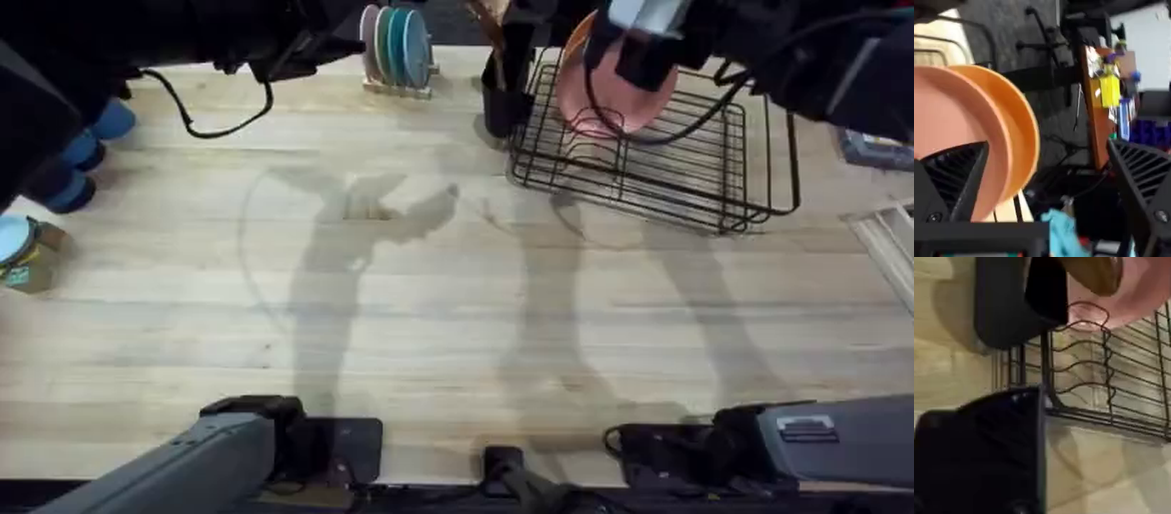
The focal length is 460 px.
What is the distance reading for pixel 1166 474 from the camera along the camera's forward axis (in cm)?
70.7

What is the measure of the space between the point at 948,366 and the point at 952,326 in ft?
0.150

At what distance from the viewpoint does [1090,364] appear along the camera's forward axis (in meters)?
0.634

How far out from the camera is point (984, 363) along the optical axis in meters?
0.507

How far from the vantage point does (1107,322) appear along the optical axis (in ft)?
2.135

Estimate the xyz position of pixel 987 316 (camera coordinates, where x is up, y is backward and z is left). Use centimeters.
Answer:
(6.8, -44.2, 5.4)

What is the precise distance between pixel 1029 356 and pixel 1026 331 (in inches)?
5.12

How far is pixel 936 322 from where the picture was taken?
474 mm

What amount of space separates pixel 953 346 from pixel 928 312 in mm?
44

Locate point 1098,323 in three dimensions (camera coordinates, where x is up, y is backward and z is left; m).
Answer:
(0.088, -0.645, -0.081)

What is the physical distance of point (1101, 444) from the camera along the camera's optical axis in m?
0.616

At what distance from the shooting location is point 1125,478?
635mm

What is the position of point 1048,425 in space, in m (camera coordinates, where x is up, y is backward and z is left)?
(-0.048, -0.554, -0.008)

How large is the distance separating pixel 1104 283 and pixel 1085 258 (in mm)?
27

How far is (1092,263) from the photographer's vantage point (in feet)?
1.142

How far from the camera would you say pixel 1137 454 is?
667mm

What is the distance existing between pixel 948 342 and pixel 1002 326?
0.077 m
